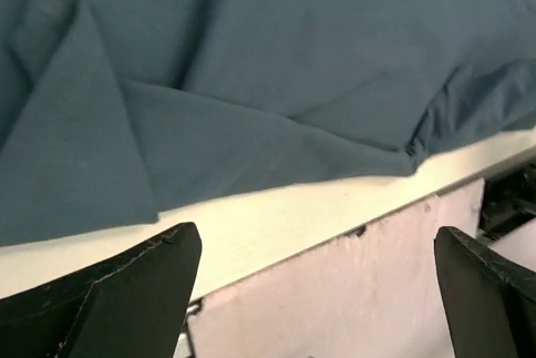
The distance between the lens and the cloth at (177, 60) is 255 mm.
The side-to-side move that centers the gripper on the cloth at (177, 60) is 86 mm left.
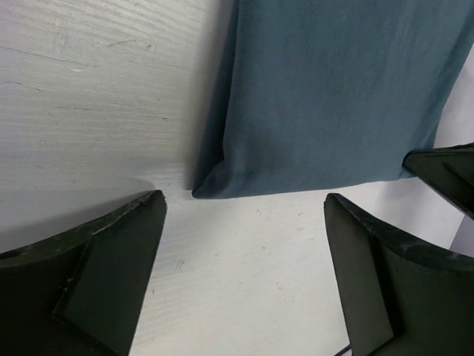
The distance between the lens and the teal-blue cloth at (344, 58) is 194 mm.
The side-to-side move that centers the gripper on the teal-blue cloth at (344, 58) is 60 mm right.
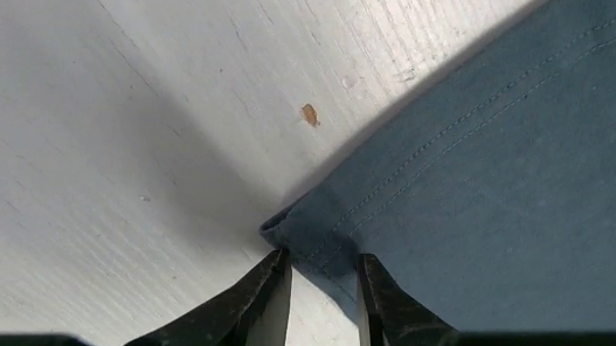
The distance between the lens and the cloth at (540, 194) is 155 mm.
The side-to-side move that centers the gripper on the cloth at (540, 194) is 74 mm right.
